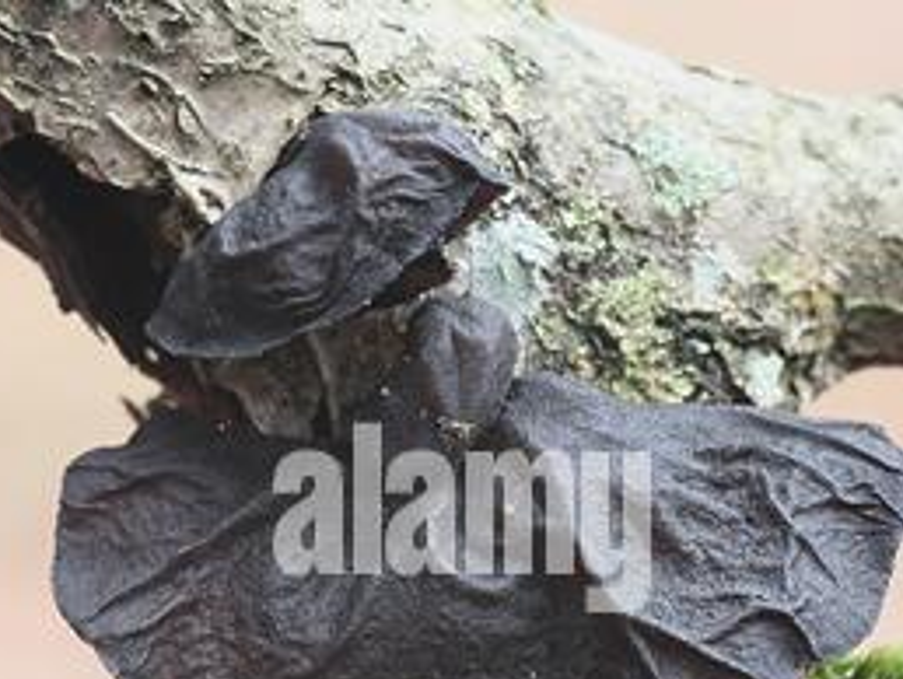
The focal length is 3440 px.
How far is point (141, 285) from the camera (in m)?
0.198
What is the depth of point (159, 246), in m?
0.194
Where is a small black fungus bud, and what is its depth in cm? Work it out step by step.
Location: (330, 236)
Opposite edges: (155, 341), (474, 145)
Apparent size = √((474 − 155)² + (341 − 145)²) = 374 px
Real size ≈ 1.9 cm
Depth = focal length × real size / apparent size = 3440 × 1.9 / 374 = 17.5 cm
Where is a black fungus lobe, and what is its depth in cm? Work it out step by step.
Location: (463, 631)
Opposite edges: (78, 631), (897, 547)
Apparent size = √((897 − 78)² + (631 − 547)²) = 823 px
Real size ≈ 4.4 cm
Depth = focal length × real size / apparent size = 3440 × 4.4 / 823 = 18.4 cm
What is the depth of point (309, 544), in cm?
18.3
